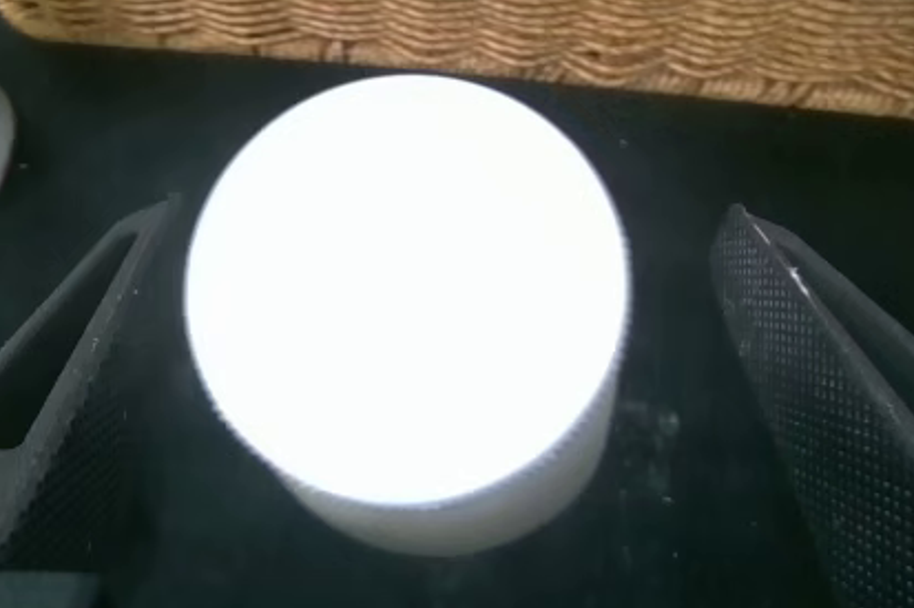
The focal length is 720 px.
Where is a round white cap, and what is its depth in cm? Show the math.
Position in the image: (403, 308)
Endpoints: (186, 275), (623, 348)
Size in the image = √((623 - 186)² + (348 - 275)²) = 443 px
Real size ≈ 4.1 cm
Depth = focal length × real size / size in the image = 720 × 4.1 / 443 = 6.7 cm
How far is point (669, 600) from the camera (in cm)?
18.1
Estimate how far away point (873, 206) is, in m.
0.204
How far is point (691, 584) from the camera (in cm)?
18.1
